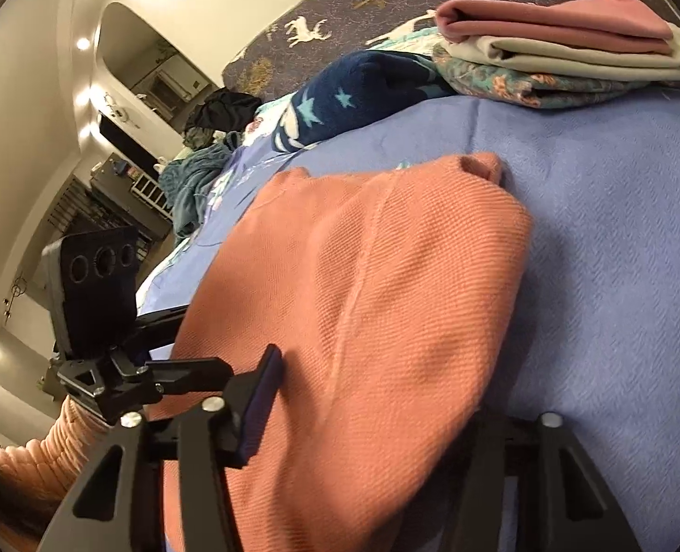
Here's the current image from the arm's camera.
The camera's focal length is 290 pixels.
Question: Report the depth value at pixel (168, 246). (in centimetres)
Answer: About 336.5 cm

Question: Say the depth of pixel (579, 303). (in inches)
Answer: About 3.4 in

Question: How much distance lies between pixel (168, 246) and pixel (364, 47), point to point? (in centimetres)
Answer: About 359.7 cm

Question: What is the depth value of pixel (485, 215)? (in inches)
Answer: About 3.5 in

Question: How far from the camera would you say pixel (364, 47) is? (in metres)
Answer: About 0.682 m

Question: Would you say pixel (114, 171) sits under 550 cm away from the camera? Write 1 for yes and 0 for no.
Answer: 1

